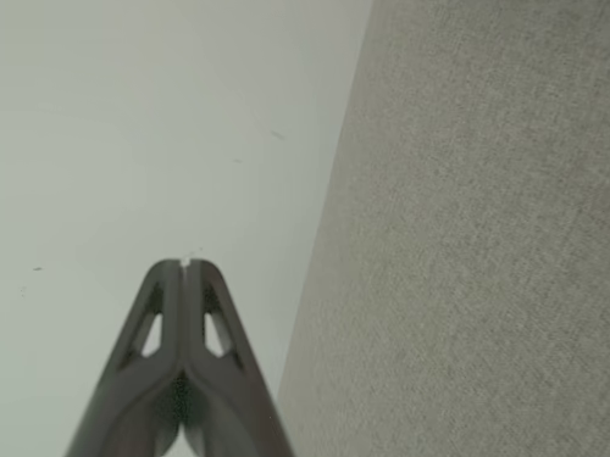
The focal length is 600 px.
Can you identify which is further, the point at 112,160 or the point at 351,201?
the point at 112,160

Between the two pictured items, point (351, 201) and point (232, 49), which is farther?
point (232, 49)

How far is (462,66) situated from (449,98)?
0.01 meters

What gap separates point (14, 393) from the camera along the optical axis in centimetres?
71.0

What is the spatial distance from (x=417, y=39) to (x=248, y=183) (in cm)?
36.0

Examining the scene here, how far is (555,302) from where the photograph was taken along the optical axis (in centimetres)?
19.8

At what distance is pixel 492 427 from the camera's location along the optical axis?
0.22 meters

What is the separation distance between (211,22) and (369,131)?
28.1 centimetres

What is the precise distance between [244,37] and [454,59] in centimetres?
35.6

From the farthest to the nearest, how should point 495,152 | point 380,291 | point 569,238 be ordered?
point 380,291 > point 495,152 > point 569,238

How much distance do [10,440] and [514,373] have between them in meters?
0.74

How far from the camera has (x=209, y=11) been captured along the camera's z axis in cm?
56.6

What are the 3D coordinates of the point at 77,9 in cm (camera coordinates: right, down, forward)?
(-21.4, -20.9, 54.1)

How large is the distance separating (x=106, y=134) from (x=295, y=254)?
0.816ft

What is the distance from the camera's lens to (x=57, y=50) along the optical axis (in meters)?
0.55

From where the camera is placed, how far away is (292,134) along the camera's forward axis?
24.97 inches

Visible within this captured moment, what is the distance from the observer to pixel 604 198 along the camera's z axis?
7.30 inches

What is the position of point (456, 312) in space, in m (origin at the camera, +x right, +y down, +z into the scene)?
(0.057, 0.032, 0.244)

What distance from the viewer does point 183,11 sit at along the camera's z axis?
0.56m

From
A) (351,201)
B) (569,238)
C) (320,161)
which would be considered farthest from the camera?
(320,161)

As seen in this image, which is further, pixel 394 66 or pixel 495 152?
pixel 394 66

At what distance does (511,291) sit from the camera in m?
0.22

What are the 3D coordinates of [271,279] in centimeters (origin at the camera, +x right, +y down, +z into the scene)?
(-4.1, 6.0, 70.6)
